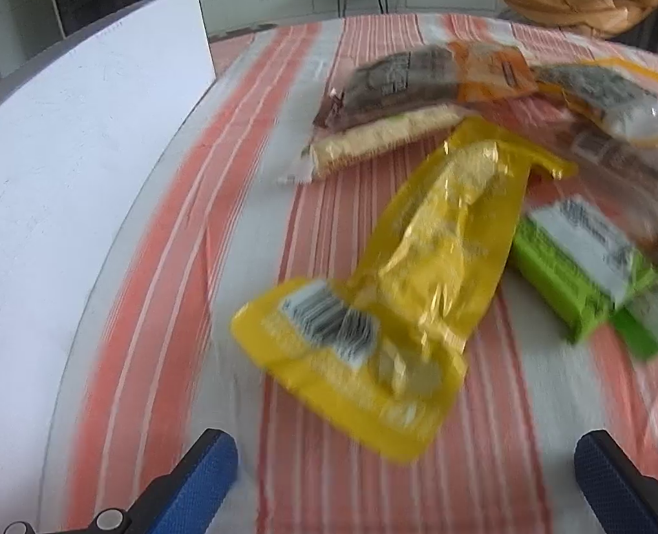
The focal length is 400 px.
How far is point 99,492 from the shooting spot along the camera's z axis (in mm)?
106

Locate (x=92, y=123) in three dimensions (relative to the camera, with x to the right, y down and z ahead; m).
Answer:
(-0.123, -0.076, 0.168)

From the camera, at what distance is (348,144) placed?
0.572 feet

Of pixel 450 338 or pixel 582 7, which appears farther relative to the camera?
pixel 582 7

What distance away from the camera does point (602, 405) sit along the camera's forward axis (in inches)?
3.90

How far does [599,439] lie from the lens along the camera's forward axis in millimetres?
81

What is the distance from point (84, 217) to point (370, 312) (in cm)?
14.8

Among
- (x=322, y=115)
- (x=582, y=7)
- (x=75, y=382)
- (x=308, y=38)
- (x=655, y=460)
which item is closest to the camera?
(x=655, y=460)

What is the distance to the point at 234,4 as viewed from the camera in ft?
7.234

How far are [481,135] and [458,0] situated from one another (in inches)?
101.57

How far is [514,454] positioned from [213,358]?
105 millimetres

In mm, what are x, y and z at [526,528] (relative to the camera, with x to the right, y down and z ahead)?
(51, 71, 81)

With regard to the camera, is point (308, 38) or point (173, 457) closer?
point (173, 457)

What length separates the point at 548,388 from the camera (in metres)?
0.107

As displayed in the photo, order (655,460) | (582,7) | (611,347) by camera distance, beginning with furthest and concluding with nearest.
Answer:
(582,7) > (611,347) > (655,460)

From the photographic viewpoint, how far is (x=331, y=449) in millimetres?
107

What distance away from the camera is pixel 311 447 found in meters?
0.109

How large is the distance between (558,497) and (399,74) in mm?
227

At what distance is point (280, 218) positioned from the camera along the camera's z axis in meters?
0.180

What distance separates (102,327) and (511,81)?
0.233 meters

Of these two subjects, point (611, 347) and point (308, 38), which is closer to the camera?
point (611, 347)

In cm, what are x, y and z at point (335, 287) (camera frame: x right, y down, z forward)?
(0.2, 0.7, 12.6)

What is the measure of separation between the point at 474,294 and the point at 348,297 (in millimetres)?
40
